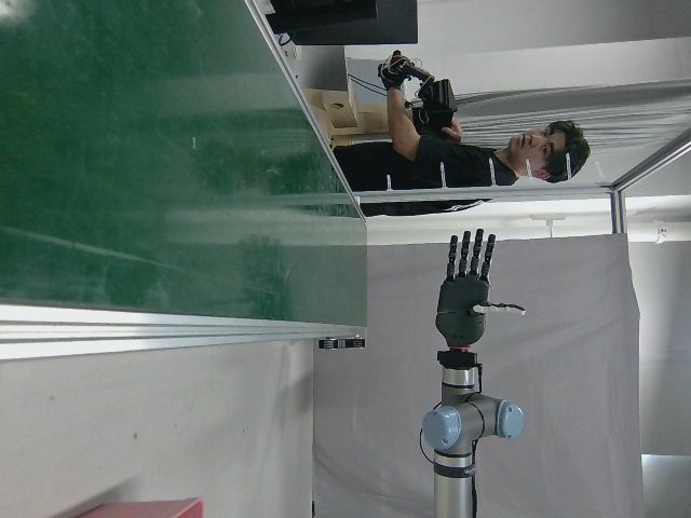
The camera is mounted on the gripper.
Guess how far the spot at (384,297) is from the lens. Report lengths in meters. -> 1.536 m
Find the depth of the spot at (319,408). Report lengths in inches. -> 60.5 in
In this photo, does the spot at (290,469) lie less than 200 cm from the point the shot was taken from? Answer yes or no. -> yes
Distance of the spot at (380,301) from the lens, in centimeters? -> 153.6 cm
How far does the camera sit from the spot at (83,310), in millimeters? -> 197 mm
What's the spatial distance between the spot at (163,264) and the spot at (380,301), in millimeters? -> 1300 mm
